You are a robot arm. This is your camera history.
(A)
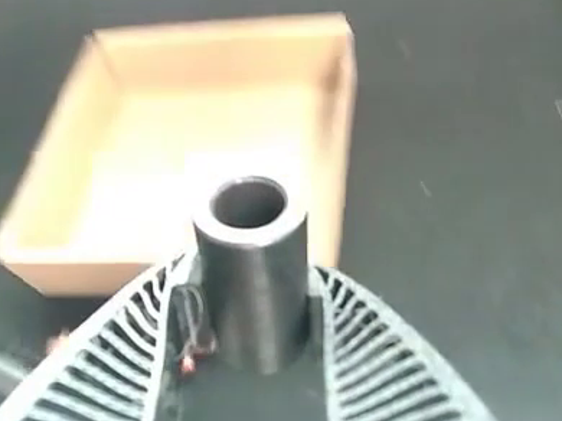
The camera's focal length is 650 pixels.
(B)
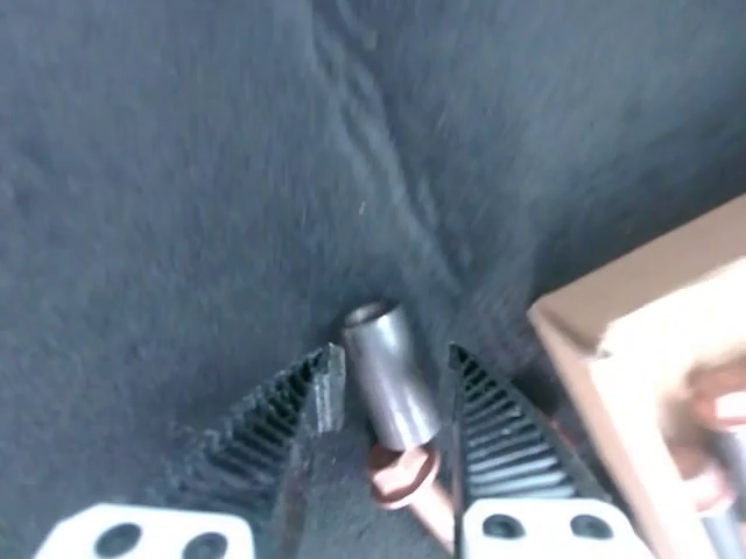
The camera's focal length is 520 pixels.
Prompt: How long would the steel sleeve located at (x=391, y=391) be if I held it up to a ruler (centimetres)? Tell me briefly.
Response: It measures roughly 3.9cm.

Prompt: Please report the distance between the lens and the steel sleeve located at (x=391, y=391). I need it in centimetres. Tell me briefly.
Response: It's 13.1cm away.

